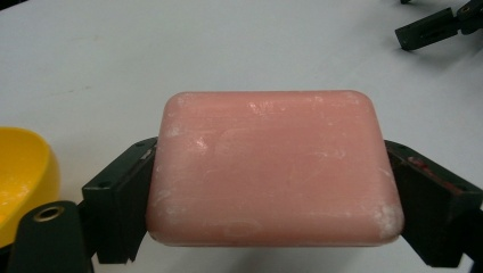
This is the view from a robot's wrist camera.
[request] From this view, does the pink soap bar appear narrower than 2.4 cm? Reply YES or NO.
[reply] NO
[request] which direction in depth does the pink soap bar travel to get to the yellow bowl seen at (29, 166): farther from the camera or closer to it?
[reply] Farther
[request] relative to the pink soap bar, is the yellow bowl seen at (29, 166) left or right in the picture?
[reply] Left
